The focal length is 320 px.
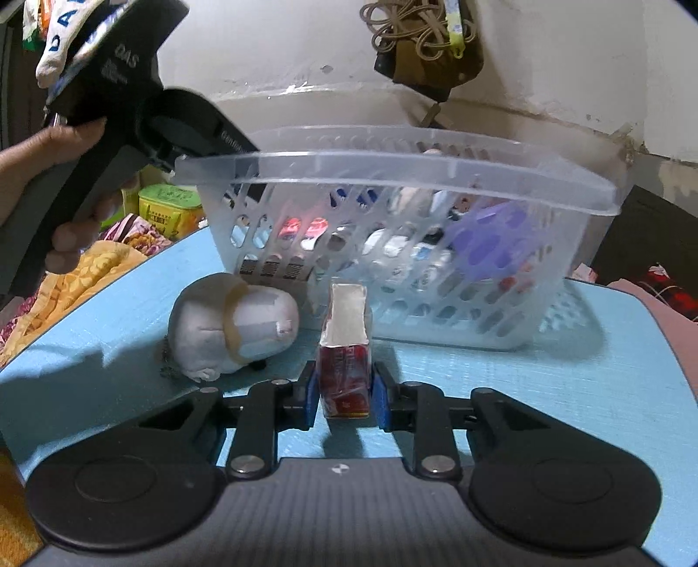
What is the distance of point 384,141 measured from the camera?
30.6 centimetres

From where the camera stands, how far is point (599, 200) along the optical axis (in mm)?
127

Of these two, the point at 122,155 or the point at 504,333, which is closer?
the point at 122,155

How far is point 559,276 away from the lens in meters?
0.168

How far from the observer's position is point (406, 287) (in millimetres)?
197

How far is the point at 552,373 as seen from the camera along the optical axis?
0.189m

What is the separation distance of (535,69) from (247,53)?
3.133 feet

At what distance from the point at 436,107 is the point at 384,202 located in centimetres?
88.3

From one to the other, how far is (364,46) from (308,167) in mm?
953

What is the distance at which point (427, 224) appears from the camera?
0.167m

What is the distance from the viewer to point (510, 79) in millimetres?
784

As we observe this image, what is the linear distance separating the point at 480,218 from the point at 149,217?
1.154 metres

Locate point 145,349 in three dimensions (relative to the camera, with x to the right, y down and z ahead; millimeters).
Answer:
(-153, 45, 216)

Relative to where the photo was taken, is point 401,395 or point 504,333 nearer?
point 401,395

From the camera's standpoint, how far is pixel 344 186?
0.167 meters

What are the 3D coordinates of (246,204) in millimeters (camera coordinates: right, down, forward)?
(-59, -53, 190)

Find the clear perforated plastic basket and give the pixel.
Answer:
(392, 170)

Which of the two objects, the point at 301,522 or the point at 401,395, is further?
the point at 401,395
